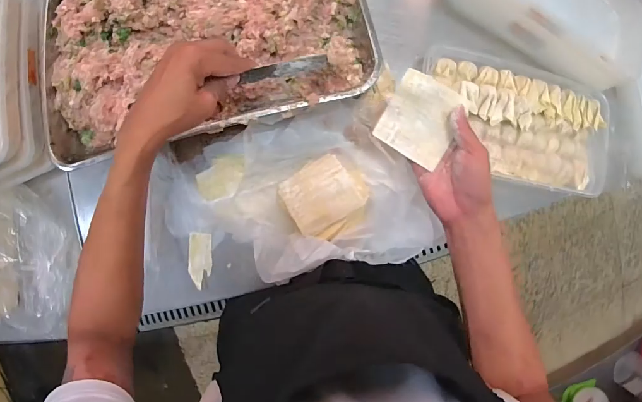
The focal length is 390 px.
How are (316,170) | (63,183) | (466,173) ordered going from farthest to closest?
(63,183), (316,170), (466,173)

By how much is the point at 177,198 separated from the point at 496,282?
0.42 m

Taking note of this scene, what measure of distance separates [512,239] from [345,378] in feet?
4.65

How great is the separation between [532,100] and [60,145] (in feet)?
2.30

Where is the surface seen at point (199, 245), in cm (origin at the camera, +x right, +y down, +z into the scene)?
(-17.3, 6.4, 53.1)

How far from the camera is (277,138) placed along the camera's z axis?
0.51m

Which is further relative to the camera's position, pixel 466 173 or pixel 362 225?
pixel 362 225

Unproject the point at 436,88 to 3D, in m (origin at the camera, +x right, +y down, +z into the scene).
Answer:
(0.122, -0.118, 0.385)

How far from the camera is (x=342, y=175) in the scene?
0.49 metres

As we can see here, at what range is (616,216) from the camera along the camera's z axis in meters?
1.47

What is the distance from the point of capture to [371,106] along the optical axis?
0.50 m

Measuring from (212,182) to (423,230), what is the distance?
0.29 m

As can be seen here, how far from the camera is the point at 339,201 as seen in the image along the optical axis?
0.48 m

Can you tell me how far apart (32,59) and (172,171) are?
316 mm

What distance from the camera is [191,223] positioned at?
0.53 m

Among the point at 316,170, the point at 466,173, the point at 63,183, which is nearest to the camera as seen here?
the point at 466,173

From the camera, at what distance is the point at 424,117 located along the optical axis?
395 millimetres

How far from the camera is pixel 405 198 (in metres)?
0.49

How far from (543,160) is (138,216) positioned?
1.727ft

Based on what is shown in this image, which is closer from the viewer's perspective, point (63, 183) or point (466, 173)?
point (466, 173)

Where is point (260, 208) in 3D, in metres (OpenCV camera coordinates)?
(-0.081, 0.011, 0.516)

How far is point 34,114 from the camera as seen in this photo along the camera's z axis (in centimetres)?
47.2
